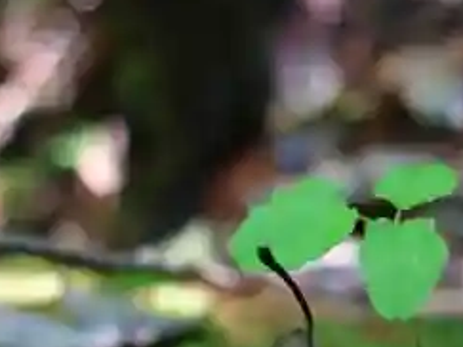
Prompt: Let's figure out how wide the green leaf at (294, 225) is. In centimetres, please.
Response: Roughly 0.9 cm

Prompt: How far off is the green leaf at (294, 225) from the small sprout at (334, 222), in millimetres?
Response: Roughly 5 mm

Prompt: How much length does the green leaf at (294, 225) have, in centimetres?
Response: Roughly 1.5 cm

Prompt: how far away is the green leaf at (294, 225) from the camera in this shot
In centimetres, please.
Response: Roughly 24.1 cm

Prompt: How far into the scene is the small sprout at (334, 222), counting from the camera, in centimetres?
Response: Roughly 23.9 cm

